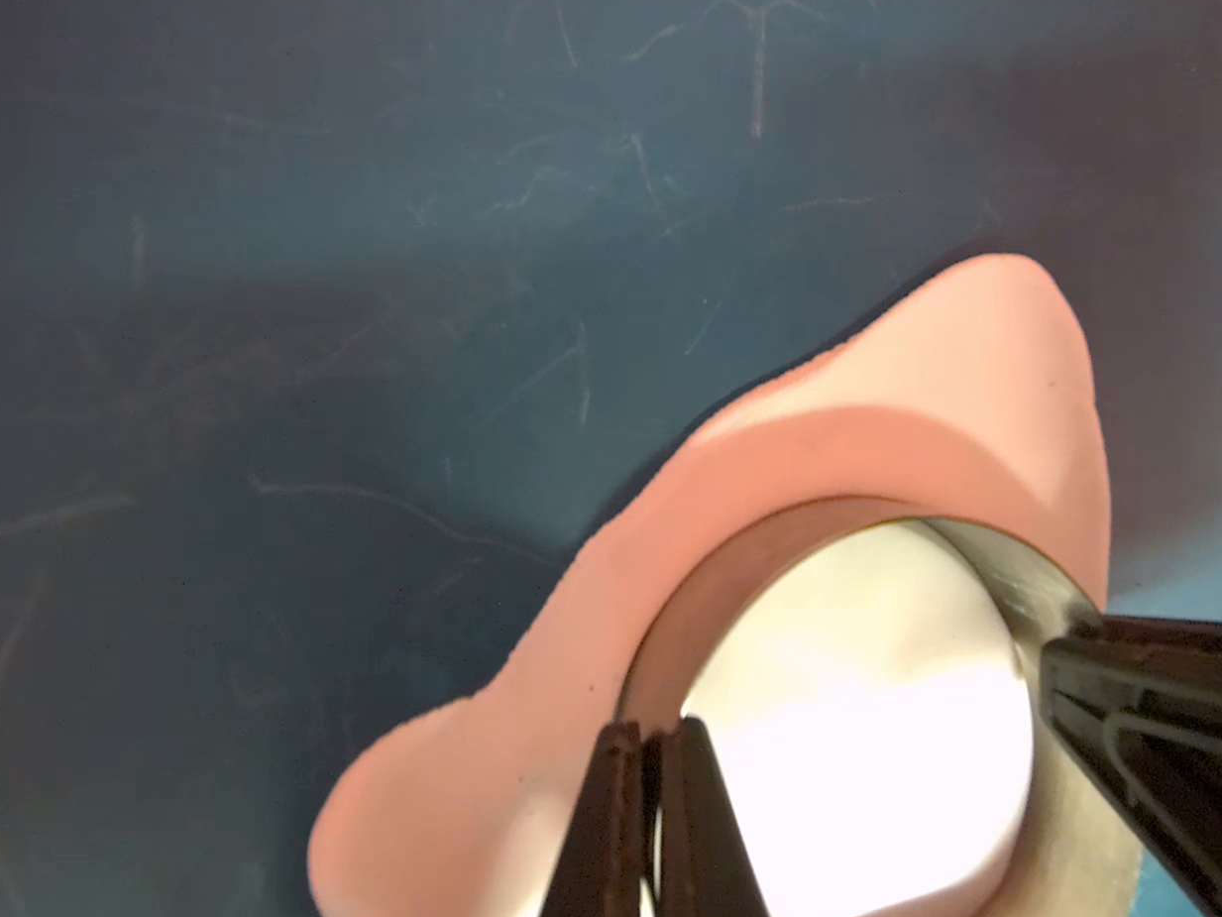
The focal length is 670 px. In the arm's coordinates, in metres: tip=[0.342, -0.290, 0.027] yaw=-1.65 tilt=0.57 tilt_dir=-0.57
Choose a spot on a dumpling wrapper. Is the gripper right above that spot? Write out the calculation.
Dumpling wrapper: pixel (946, 413)
Spot straight below the gripper: (633, 717)
Offset right in the picture ≈ 0.055 m
Offset up in the picture ≈ 0.044 m
Picture right, in the arm's axes = (cos(yaw), sin(yaw)) = (cos(-1.65), sin(-1.65)) = (-0.079, -0.997)
Picture up, in the arm's axes = (-sin(yaw), cos(yaw)) = (0.997, -0.079)
Move = offset right · picture right + offset up · picture up = 0.055 · (-0.079, -0.997) + 0.044 · (0.997, -0.079) = (0.040, -0.058) m
New position = tip + move = (0.342, -0.290) + (0.040, -0.058) = (0.382, -0.348) m
Distance to move = √(0.040² + (-0.058)²) = 0.070 m
Lined up (within 0.02 m)? 0.070 ≥ 0.02, so no
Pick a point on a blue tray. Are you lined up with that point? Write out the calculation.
Blue tray: pixel (278, 194)
Spot straight below the gripper: (633, 717)
Offset right in the picture ≈ -0.051 m
Offset up in the picture ≈ 0.074 m
Picture right, in the arm's axes = (cos(yaw), sin(yaw)) = (cos(-1.65), sin(-1.65)) = (-0.079, -0.997)
Picture up, in the arm's axes = (-sin(yaw), cos(yaw)) = (0.997, -0.079)
Move = offset right · picture right + offset up · picture up = -0.051 · (-0.079, -0.997) + 0.074 · (0.997, -0.079) = (0.078, 0.045) m
New position = tip + move = (0.342, -0.290) + (0.078, 0.045) = (0.420, -0.245) m
Distance to move = √(0.078² + 0.045²) = 0.090 m
Lined up (within 0.02 m)? 0.090 ≥ 0.02, so no
